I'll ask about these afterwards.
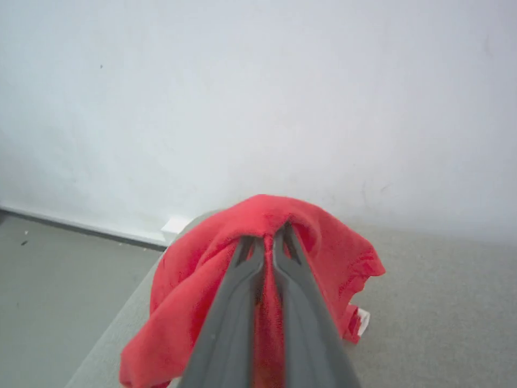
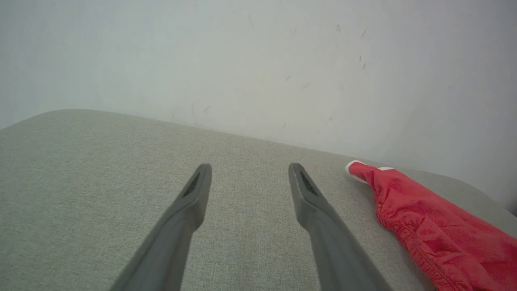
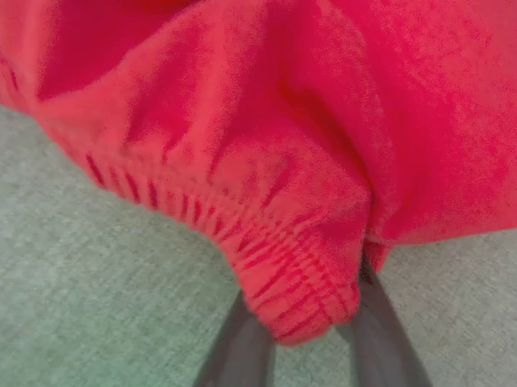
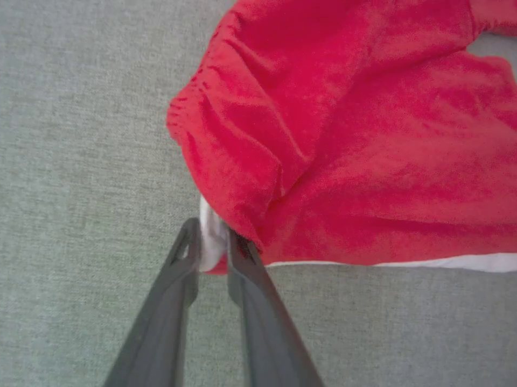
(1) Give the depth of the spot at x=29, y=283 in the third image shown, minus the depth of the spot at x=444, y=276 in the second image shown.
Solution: -8.9 cm
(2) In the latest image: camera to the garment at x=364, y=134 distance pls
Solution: 13.7 cm
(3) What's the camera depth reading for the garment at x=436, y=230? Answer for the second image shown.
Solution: 21.4 cm
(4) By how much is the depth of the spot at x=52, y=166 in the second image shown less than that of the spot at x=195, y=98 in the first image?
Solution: 26.9 cm
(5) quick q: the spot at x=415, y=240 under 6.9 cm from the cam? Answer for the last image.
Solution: no
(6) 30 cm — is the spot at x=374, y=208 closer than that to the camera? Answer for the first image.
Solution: no
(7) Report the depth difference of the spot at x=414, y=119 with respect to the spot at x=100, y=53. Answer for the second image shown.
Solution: 9.2 cm
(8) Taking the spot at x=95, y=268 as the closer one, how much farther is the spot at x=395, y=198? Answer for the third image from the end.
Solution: 10.4 cm
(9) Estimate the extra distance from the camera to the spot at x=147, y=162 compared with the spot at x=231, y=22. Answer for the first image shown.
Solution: 29.0 cm
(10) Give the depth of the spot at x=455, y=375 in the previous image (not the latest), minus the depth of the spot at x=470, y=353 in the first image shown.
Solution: -13.3 cm
